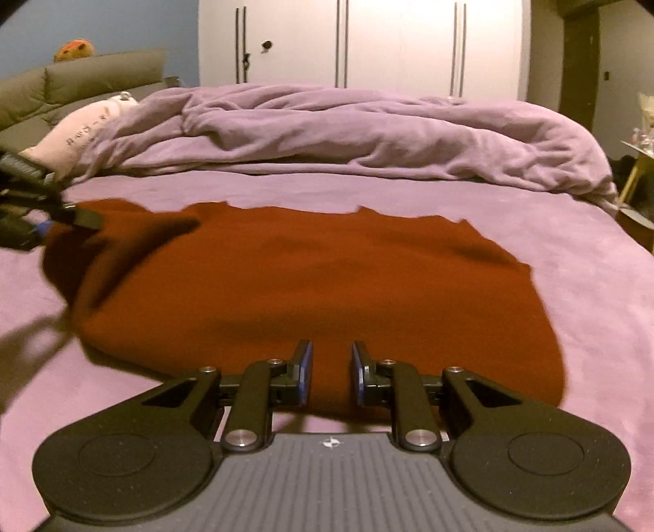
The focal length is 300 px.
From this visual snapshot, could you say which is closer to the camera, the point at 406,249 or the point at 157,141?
the point at 406,249

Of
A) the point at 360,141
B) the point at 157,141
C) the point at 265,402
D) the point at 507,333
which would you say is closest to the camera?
the point at 265,402

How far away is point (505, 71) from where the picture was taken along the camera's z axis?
1.441 metres

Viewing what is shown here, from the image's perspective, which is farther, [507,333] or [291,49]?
[291,49]

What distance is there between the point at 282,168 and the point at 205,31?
2.362 m

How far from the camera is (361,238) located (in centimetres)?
29.9

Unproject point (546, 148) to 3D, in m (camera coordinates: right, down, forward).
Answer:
(0.481, -0.289, 0.513)

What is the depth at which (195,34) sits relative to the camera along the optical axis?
172.3cm

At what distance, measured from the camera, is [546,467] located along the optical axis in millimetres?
39

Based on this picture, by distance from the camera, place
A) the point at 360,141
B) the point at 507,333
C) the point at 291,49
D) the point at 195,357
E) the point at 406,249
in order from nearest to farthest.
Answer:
1. the point at 195,357
2. the point at 507,333
3. the point at 406,249
4. the point at 360,141
5. the point at 291,49

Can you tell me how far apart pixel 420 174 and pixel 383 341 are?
434 millimetres

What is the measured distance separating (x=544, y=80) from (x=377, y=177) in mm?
3739

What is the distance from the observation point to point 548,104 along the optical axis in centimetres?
253.3

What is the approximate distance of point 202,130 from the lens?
0.620 metres

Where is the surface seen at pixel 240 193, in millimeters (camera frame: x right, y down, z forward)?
(-148, -135, 465)

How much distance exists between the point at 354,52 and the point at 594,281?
2104 mm

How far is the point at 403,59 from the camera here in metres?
1.629

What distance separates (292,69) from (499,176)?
1.972 m

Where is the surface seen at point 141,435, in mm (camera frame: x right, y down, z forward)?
(-41, 34, 50)

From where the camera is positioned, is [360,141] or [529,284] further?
[360,141]

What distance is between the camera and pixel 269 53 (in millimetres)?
1791

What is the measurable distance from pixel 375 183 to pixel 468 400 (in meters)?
0.463

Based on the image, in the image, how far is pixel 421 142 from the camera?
0.514m
